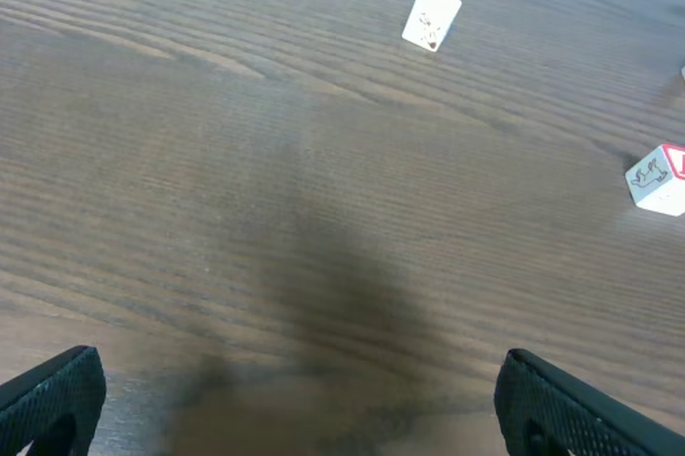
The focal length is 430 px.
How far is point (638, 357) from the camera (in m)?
0.218
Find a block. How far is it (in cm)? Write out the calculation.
Position in the image: (435, 7)
Edge pixels: (412, 9), (449, 28)
Size in the image = sqrt((449 - 412)**2 + (28 - 9)**2) = 42 px
Real size ~ 3.1 cm
Depth = focal length * real size / size in the image = 430 * 3.1 / 42 = 31.7 cm
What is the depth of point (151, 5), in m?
0.309
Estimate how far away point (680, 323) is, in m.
0.234
